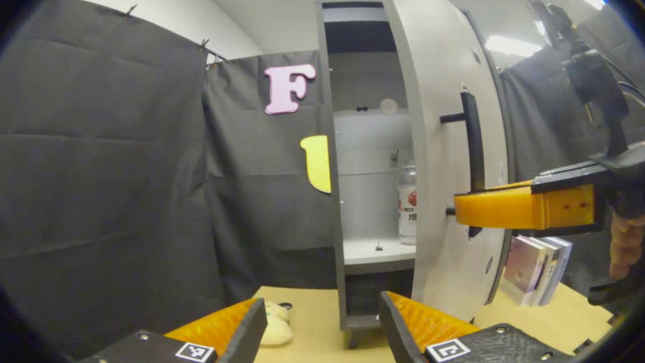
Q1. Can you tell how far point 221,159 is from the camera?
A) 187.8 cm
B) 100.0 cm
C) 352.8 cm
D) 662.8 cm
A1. B

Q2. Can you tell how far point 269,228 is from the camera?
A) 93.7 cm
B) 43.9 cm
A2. A

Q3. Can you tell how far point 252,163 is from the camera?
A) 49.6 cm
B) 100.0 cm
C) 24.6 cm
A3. B

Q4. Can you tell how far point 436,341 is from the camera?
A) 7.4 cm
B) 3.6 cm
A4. A

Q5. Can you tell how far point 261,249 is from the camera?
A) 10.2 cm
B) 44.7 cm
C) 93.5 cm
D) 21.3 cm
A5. C

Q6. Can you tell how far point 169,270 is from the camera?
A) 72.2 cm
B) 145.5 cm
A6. A

